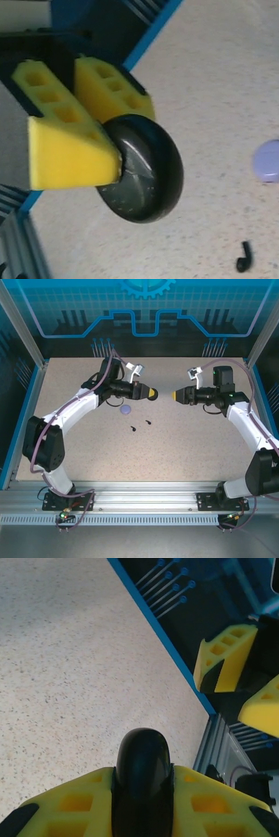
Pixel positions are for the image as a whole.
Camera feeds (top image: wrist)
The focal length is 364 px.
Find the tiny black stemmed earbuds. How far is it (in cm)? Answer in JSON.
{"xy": [245, 258], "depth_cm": 36.8}
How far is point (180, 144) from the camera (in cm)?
52.9
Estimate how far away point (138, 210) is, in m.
0.15
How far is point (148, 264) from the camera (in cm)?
45.8
